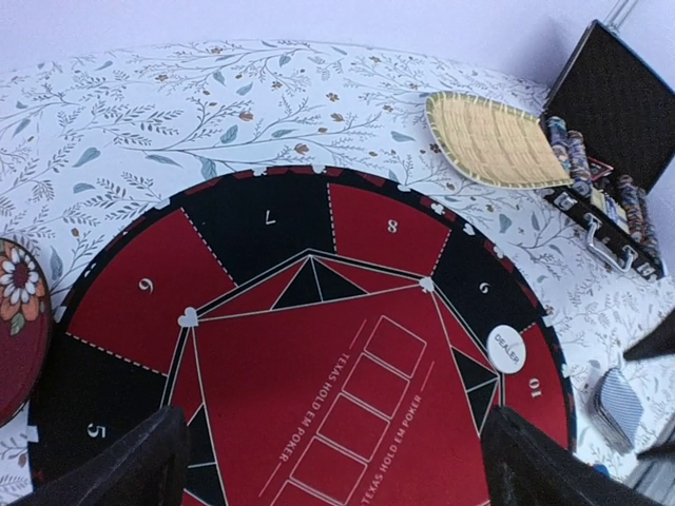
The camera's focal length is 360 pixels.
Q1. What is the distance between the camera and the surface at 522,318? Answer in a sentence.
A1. The surface at 522,318 is at a depth of 327 mm.

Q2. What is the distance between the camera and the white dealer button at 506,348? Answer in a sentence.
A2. The white dealer button at 506,348 is at a depth of 304 mm.

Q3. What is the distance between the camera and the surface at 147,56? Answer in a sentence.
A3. The surface at 147,56 is at a depth of 378 mm.

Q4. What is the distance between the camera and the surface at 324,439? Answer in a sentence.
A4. The surface at 324,439 is at a depth of 229 mm.

